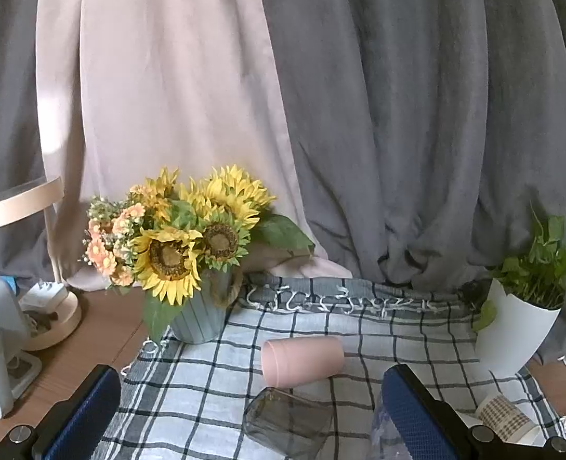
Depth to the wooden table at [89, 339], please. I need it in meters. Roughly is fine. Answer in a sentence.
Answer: In this image, the depth of the wooden table at [89, 339] is roughly 0.48 m.
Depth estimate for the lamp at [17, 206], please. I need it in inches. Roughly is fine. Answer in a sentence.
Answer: From where the picture was taken, the lamp at [17, 206] is about 14 in away.
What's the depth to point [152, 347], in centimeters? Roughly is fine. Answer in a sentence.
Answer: In this image, the depth of point [152, 347] is roughly 47 cm.
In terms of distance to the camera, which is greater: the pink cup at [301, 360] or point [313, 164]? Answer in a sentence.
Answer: Between the pink cup at [301, 360] and point [313, 164], the object deeper in the scene is point [313, 164].
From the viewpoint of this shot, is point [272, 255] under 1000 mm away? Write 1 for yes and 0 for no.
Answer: 1
